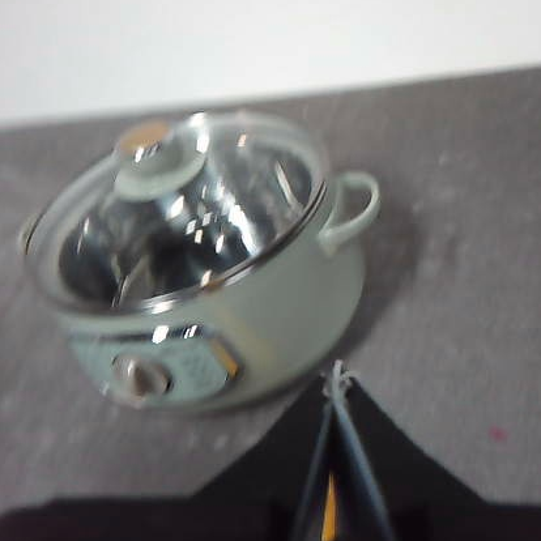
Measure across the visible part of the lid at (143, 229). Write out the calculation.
Actual size: about 22.4 cm
Edges: (49, 296), (293, 125)
Size in the image = sqrt((293 - 49)^2 + (296 - 125)^2) = 298 px
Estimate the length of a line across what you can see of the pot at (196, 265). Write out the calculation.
Actual size: about 23.2 cm
Edges: (88, 372), (323, 152)
Size in the image = sqrt((323 - 88)^2 + (372 - 152)^2) = 322 px
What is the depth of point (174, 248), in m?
0.530
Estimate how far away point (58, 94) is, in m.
0.941
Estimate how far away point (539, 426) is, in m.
0.394
